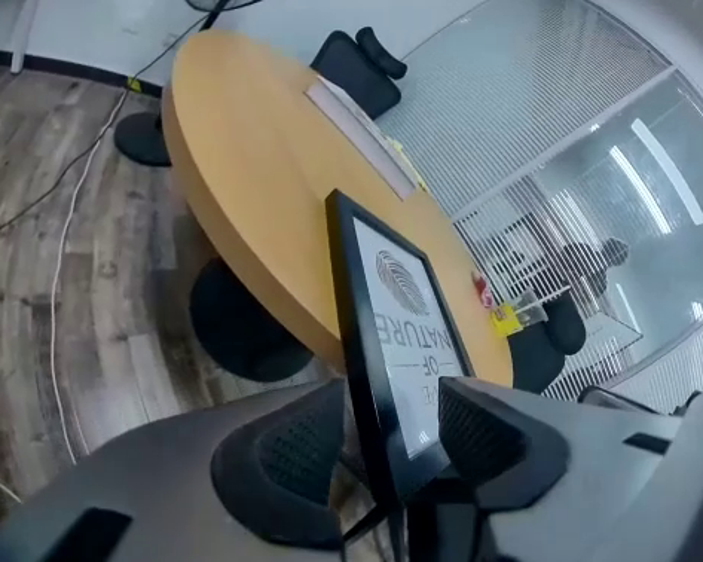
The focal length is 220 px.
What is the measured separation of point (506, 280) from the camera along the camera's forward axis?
34.18 inches

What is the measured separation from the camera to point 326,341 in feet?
0.406

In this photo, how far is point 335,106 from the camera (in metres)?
0.327

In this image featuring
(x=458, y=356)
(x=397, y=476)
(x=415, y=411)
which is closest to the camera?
(x=397, y=476)

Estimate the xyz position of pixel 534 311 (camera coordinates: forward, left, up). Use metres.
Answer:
(0.427, -0.433, -0.080)

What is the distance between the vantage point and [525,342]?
653 millimetres

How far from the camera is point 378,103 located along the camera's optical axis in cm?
103.0

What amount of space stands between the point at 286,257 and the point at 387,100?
4.475 ft

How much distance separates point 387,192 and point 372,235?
198 mm

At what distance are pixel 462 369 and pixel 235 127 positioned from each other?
27.9cm

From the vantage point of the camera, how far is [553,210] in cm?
71.2

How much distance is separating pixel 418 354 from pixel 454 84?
1.433 metres

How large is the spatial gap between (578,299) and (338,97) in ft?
3.755

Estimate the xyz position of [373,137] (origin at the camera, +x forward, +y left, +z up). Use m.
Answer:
(0.347, -0.032, 0.250)

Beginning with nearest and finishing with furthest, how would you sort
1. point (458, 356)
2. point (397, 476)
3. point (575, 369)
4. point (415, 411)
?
point (397, 476) < point (415, 411) < point (458, 356) < point (575, 369)

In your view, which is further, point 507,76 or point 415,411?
point 507,76

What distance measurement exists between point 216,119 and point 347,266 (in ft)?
0.471

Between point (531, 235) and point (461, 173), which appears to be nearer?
point (531, 235)

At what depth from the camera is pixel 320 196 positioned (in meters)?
0.183

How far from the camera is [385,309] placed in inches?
5.75

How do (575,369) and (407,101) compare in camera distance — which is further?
(407,101)

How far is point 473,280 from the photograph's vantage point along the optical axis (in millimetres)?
550

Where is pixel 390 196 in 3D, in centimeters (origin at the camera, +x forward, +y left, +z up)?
(34.7, -6.1, 13.8)
